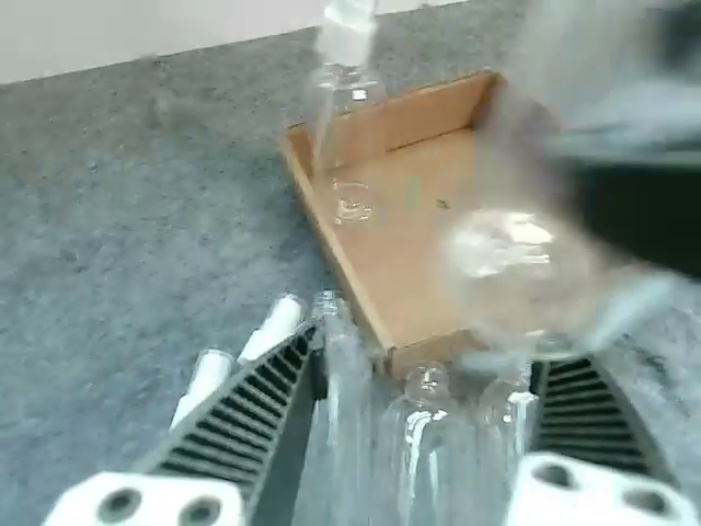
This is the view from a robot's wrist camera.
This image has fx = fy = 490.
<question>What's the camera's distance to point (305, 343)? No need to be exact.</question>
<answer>~12 cm</answer>
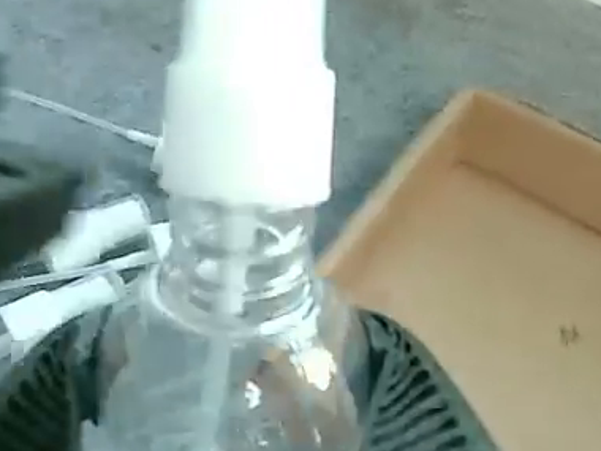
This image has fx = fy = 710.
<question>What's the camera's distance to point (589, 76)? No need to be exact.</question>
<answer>~38 cm</answer>
